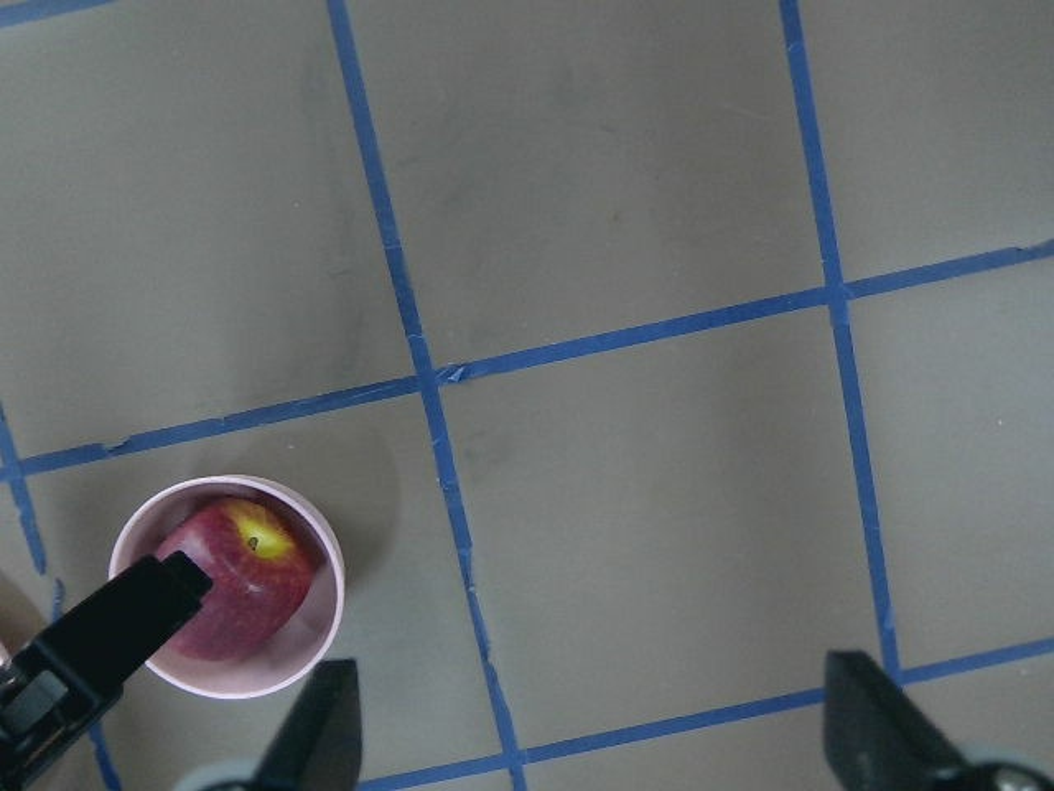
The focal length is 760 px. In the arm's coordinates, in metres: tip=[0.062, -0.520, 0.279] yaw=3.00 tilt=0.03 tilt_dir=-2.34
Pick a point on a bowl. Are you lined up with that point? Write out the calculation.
Bowl: pixel (287, 658)
Spot straight below the gripper: (546, 461)
Error right in the image ≈ -0.143 m
Error up in the image ≈ -0.097 m
Image right, in the arm's axes = (cos(yaw), sin(yaw)) = (cos(3.00), sin(3.00)) = (-0.990, 0.141)
Image up, in the arm's axes = (-sin(yaw), cos(yaw)) = (-0.141, -0.990)
Move = error right × image right + error up × image up = -0.143 × (-0.990, 0.141) + (-0.097) × (-0.141, -0.990) = (0.155, 0.076) m
New position = tip + move = (0.062, -0.520) + (0.155, 0.076) = (0.217, -0.444) m
Length of the move = √(0.155² + 0.076²) = 0.173 m
Lined up (within 0.02 m)? 0.173 ≥ 0.02, so no
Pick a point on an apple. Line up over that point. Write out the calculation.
Apple: pixel (257, 567)
Spot straight below the gripper: (546, 461)
Error right in the image ≈ -0.149 m
Error up in the image ≈ -0.041 m
Image right, in the arm's axes = (cos(yaw), sin(yaw)) = (cos(3.00), sin(3.00)) = (-0.990, 0.141)
Image up, in the arm's axes = (-sin(yaw), cos(yaw)) = (-0.141, -0.990)
Move = error right × image right + error up × image up = -0.149 × (-0.990, 0.141) + (-0.041) × (-0.141, -0.990) = (0.153, 0.020) m
New position = tip + move = (0.062, -0.520) + (0.153, 0.020) = (0.215, -0.500) m
Length of the move = √(0.153² + 0.020²) = 0.154 m
Lined up before moving (within 0.02 m)? 0.154 ≥ 0.02, so no
